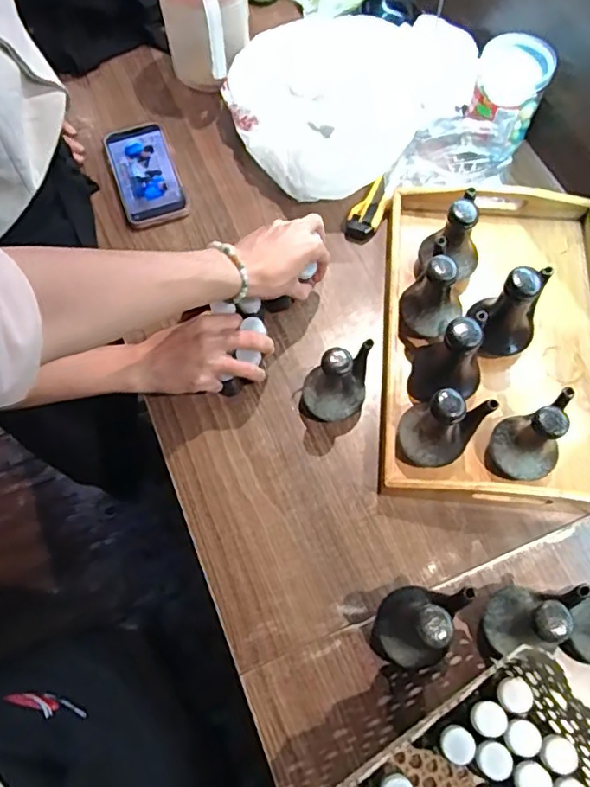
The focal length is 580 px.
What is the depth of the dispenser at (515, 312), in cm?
62.6
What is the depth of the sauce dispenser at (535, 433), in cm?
57.2
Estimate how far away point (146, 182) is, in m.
0.770
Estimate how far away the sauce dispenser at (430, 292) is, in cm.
63.4
